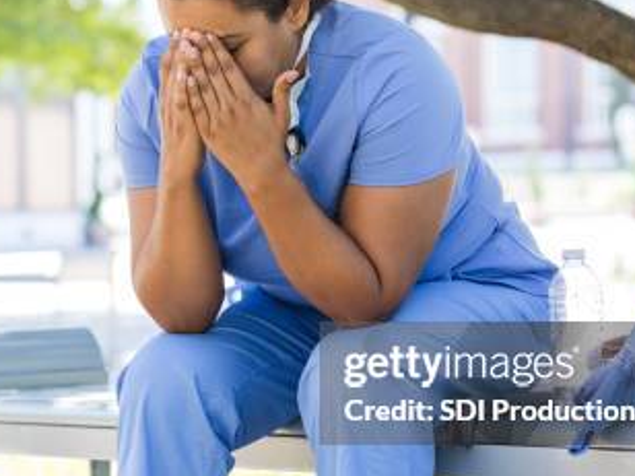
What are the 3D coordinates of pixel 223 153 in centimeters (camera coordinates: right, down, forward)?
(-14, -13, 567)

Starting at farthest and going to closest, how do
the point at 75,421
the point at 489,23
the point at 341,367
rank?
the point at 489,23
the point at 75,421
the point at 341,367

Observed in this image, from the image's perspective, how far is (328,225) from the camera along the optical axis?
5.59 m

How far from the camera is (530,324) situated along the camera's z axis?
5928mm

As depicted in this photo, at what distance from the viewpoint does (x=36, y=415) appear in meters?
6.72

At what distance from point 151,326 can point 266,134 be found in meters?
27.5

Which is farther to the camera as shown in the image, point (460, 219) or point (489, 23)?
point (489, 23)

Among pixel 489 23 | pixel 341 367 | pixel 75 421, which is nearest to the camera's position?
pixel 341 367

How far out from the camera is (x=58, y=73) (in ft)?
111

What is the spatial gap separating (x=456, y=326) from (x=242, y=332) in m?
0.41

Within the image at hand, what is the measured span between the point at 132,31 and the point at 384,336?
27.5 metres

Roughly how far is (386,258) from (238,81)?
1.16 feet

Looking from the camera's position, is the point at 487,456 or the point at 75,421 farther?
the point at 75,421

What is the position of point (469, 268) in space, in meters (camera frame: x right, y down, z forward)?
(0.24, 0.05, 6.04)

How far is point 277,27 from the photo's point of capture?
588 centimetres

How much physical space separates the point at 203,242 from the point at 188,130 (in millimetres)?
193

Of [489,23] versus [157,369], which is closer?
[157,369]

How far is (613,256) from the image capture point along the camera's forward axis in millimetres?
47187

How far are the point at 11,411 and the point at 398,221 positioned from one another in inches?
52.3

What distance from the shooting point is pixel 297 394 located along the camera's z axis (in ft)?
18.9

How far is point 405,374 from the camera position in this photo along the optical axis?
17.7ft

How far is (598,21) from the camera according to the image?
10.3m

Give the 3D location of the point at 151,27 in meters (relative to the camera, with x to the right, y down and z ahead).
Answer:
(-1.53, -1.94, 34.49)
